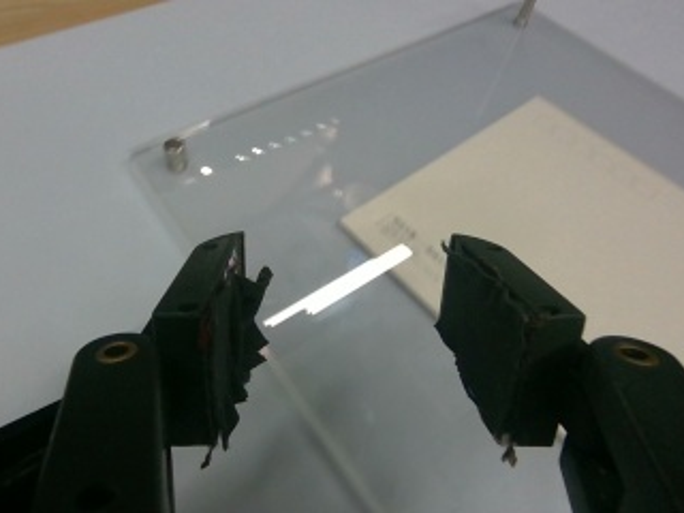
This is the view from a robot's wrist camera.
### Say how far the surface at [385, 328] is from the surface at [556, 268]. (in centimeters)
7.5

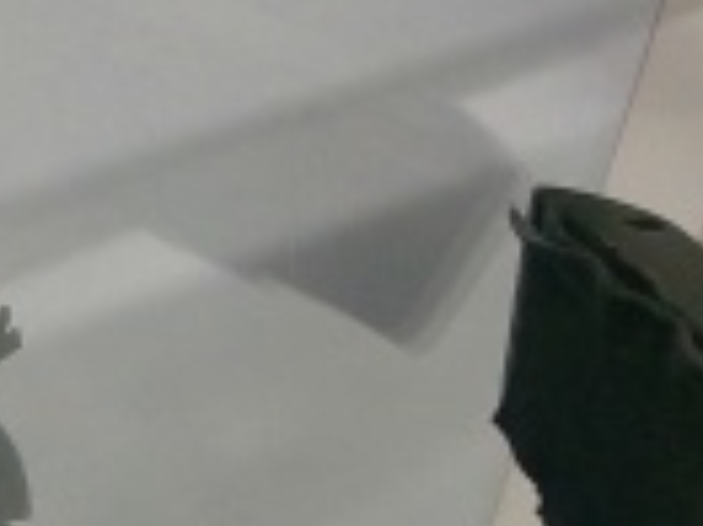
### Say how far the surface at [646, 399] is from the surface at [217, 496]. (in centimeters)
5.0

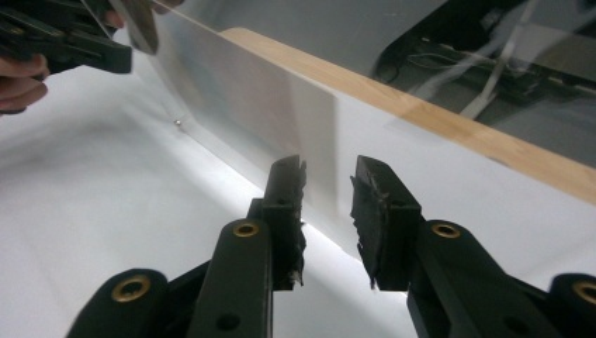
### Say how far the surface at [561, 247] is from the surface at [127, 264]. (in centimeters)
37.1

